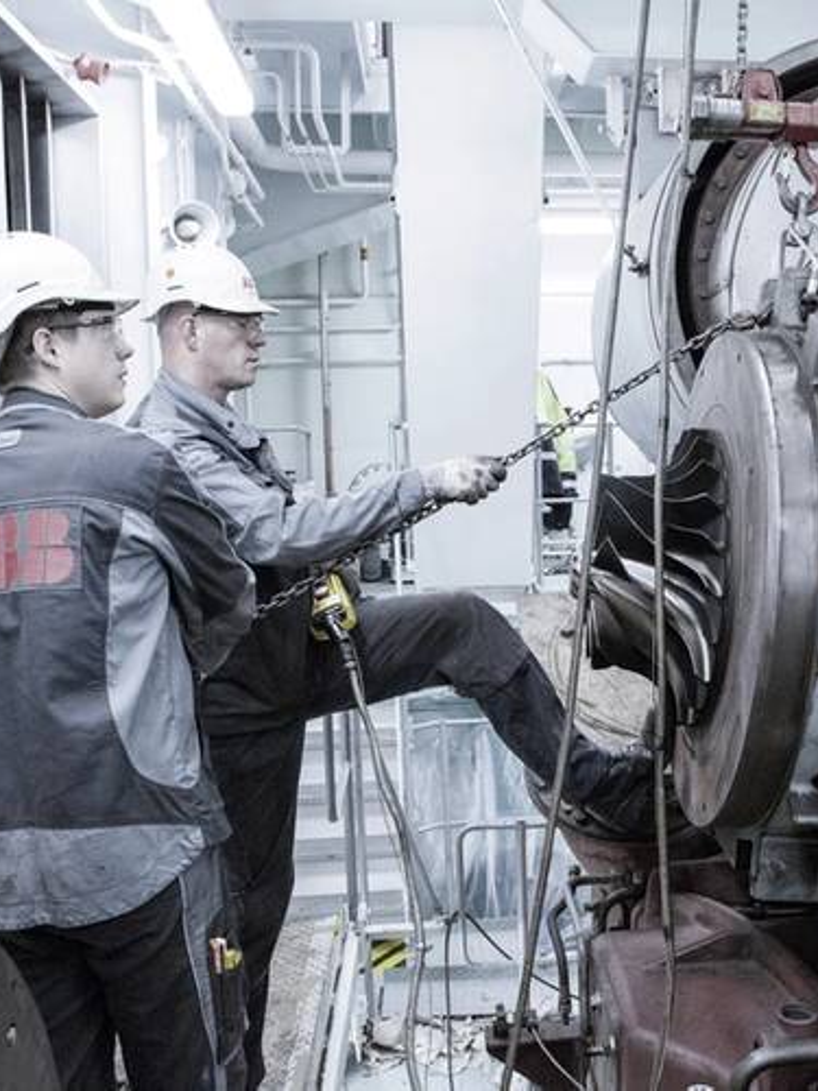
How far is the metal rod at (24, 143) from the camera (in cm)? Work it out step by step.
Edge pixels: (22, 78), (27, 230)
Real size ≈ 33.8 cm
Size in pixels = √((27 − 22)² + (230 − 78)²) = 152 px
Focal length ≈ 1170 px
Depth = focal length × real size / size in pixels = 1170 × 33.8 / 152 = 260.2 cm
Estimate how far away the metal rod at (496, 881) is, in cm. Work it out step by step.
Edge pixels: (514, 818), (496, 957)
Real size ≈ 31.0 cm
Size in pixels = √((514 − 496)² + (957 − 818)²) = 140 px
Depth = focal length × real size / size in pixels = 1170 × 31.0 / 140 = 259.1 cm
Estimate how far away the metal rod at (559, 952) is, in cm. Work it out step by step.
Edge pixels: (557, 901), (563, 1021)
Real size ≈ 20.1 cm
Size in pixels = √((563 − 557)² + (1021 − 901)²) = 120 px
Depth = focal length × real size / size in pixels = 1170 × 20.1 / 120 = 196.0 cm
